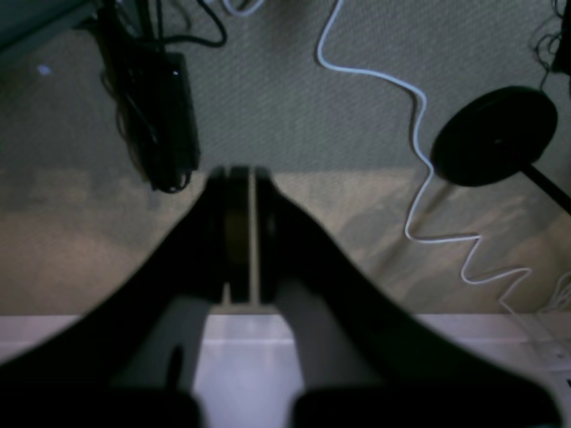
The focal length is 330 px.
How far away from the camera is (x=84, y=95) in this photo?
0.448m

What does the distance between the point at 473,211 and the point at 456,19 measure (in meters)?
0.371

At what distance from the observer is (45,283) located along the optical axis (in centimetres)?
67.8

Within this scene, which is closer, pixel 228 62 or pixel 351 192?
pixel 228 62

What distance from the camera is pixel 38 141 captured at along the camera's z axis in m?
0.480

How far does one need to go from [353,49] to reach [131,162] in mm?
386

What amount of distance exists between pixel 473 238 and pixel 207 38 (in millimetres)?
659

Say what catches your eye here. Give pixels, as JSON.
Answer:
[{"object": "white cable", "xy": [417, 147]}]

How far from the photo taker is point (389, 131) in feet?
1.826

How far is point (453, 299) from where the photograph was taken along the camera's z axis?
872mm

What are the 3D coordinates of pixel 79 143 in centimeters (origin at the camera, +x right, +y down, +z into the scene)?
(-33.2, -11.4, 49.2)

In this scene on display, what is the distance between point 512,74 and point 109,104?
1.987 ft

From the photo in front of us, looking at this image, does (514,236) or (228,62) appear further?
(514,236)

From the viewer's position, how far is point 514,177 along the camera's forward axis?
0.646 meters

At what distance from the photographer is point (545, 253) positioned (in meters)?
0.793

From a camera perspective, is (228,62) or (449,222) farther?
(449,222)

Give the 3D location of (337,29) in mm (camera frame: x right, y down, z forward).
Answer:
(68, -249, 449)

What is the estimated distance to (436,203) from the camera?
665mm
